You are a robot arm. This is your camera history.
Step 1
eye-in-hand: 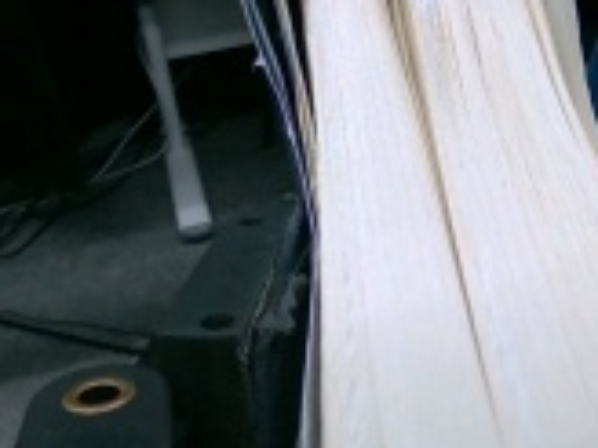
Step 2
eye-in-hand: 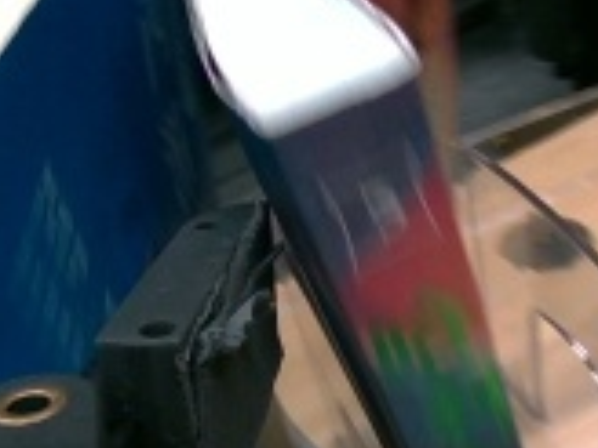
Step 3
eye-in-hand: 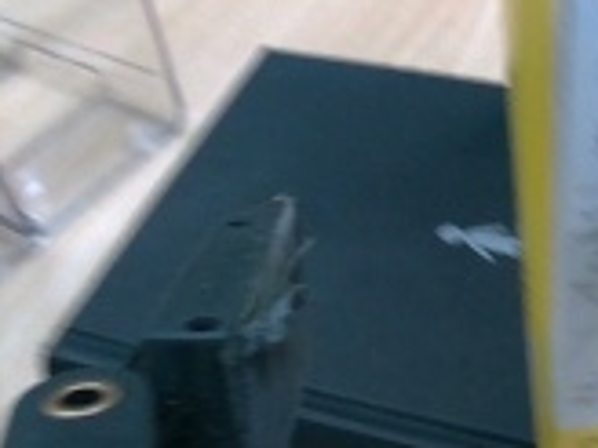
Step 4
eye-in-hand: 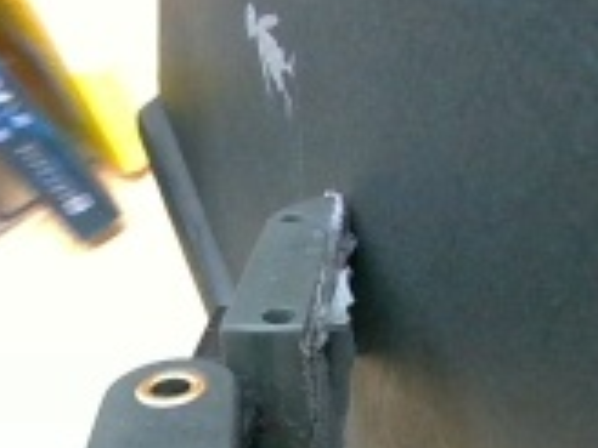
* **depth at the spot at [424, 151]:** 8 cm
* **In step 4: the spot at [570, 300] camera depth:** 6 cm
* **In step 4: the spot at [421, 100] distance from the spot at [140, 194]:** 20 cm
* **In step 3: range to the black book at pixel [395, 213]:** 23 cm
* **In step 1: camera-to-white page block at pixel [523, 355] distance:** 8 cm
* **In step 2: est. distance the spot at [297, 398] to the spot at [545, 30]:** 135 cm
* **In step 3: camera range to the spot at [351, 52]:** 37 cm
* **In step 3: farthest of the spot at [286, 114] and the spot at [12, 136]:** the spot at [12, 136]
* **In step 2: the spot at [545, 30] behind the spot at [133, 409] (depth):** 147 cm
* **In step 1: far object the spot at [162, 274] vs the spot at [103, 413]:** the spot at [162, 274]
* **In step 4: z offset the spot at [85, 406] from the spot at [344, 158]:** 11 cm
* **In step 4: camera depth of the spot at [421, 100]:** 8 cm
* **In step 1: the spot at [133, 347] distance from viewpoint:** 145 cm
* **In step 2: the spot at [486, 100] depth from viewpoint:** 185 cm
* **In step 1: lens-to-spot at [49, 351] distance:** 146 cm
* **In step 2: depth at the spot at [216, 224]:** 10 cm
